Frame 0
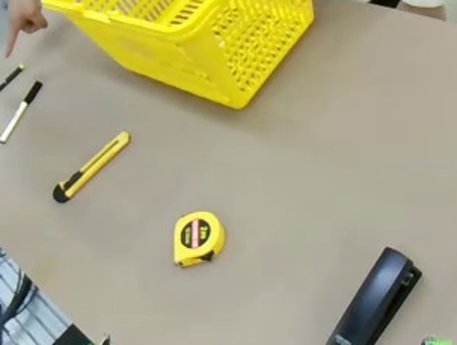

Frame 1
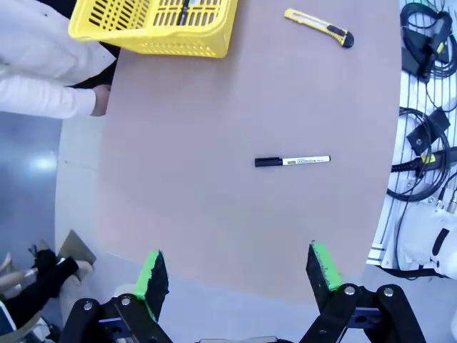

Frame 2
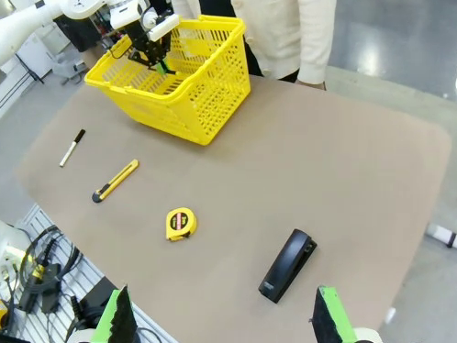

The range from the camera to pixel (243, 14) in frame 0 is 0.638 m.
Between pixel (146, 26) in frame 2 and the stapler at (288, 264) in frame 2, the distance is 0.564 m.
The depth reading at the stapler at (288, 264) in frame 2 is 0.483 m.
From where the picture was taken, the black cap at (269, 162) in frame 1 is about 0.455 m away.
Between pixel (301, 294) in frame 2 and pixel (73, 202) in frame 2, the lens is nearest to pixel (301, 294) in frame 2.
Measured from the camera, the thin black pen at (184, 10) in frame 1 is 0.460 m away.
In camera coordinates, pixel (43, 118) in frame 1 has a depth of 1.604 m.
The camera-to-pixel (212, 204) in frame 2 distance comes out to 0.646 m.
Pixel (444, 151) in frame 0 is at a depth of 0.581 m.
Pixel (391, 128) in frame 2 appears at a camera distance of 0.604 m.
